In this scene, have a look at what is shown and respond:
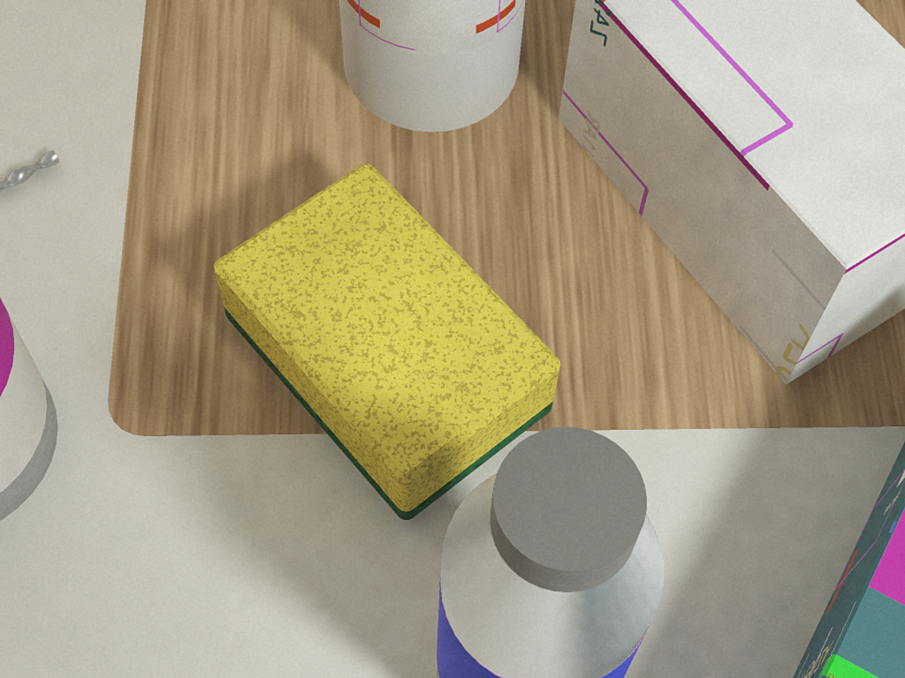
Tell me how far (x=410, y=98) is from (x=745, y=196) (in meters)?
0.12

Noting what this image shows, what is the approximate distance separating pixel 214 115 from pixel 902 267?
22.5 centimetres

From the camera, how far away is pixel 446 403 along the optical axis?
397mm

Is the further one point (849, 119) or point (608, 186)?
point (608, 186)

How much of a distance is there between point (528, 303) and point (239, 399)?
3.71 inches

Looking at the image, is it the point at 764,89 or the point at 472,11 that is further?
the point at 472,11

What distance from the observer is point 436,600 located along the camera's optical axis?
0.40 meters

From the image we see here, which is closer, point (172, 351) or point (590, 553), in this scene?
point (590, 553)

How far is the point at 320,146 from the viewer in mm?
474

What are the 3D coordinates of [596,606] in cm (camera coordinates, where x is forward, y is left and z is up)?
(29.2, -2.9, -5.4)

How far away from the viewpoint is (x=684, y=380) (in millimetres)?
438

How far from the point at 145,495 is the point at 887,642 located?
208 mm

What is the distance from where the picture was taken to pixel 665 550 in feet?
1.35

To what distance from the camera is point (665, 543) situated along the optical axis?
41.3cm

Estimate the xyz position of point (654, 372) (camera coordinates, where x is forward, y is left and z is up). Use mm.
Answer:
(439, -62, -10)

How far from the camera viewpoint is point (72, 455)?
1.384 ft

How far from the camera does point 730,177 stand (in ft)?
1.32
